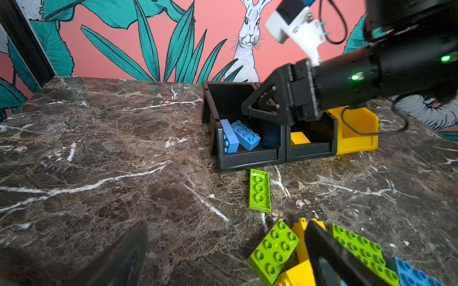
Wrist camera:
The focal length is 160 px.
Nudging the green brick at (366,249) so it sits further from the image's vertical centre line means moving it which way, right or left?
right
If a vertical crop line were drawn between the green lego at (271,254) and the green brick at (366,249), which side, right or left, should you keep to retain the green lego at (271,254)?
left
If the two objects were actually the same size, which would look bigger in the image, the yellow brick at (299,138) or the green lego at (271,254)?
the green lego
